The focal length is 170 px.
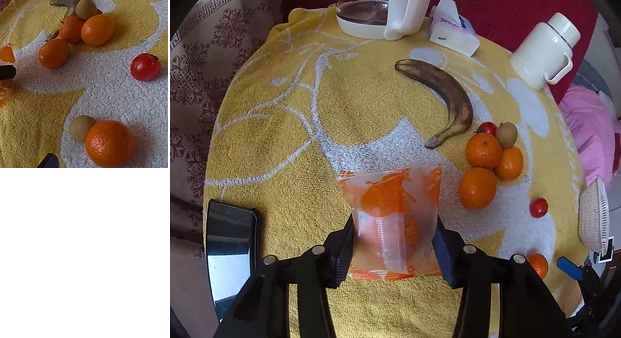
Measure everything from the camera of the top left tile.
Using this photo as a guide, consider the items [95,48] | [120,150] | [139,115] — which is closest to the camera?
[120,150]

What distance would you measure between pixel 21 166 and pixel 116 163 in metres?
0.123

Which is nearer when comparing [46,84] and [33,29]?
[46,84]

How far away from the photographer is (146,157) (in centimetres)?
12.2

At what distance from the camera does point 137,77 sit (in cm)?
15.4

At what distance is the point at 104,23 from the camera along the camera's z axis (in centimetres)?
19.2

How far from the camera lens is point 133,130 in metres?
0.140

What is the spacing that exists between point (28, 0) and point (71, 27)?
1.091 feet

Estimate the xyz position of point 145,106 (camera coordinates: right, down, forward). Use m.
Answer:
(0.057, 0.021, 0.147)

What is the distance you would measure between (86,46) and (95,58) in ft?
0.095

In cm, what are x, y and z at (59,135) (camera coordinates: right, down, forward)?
(-2.8, 5.3, 17.1)

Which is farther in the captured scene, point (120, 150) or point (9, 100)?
point (9, 100)

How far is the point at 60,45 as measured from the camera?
0.206m

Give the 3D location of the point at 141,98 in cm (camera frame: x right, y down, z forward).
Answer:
(5.5, 1.3, 15.3)

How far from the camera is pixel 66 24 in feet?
0.704

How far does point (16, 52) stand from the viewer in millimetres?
296

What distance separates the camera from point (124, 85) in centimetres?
16.8

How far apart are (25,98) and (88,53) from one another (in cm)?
10.6

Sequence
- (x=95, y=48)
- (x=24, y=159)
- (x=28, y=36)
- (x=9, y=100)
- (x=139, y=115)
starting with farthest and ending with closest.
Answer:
(x=28, y=36) > (x=9, y=100) > (x=95, y=48) > (x=24, y=159) > (x=139, y=115)

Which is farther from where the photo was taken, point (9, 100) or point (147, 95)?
point (9, 100)

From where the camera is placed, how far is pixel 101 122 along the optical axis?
127 mm

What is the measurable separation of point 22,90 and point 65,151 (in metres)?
0.121

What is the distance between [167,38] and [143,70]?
6.8 cm
